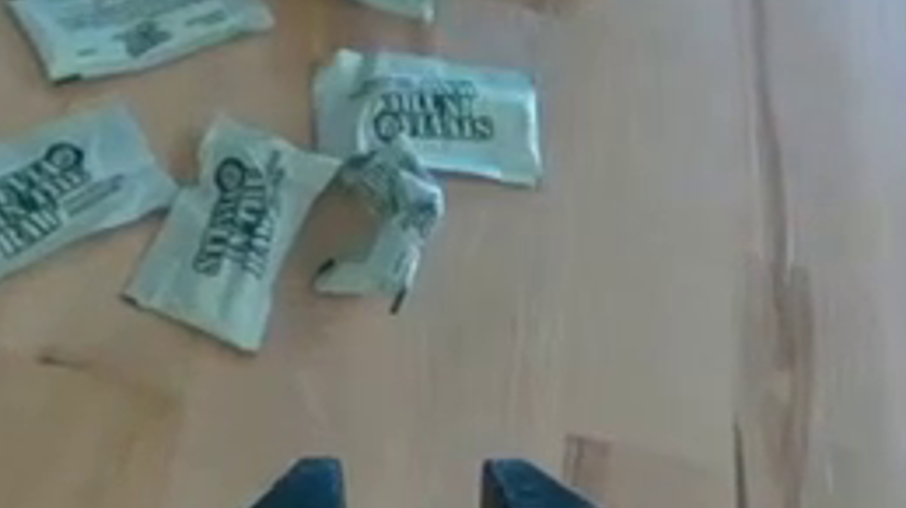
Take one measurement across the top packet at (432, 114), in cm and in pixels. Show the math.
Physical size ≈ 6.1 cm
Edge pixels: (311, 95), (536, 131)
Size in the image = √((536 − 311)² + (131 − 95)²) = 228 px
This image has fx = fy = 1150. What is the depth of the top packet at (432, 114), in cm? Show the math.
Distance from the camera = focal length × physical size / size in the image = 1150 × 6.1 / 228 = 30.8 cm
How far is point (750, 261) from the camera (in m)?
0.302
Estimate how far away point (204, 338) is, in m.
0.256
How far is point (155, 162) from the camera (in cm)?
27.2
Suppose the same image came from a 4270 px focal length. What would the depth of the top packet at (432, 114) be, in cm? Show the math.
Distance from the camera = focal length × physical size / size in the image = 4270 × 6.1 / 228 = 114.2 cm
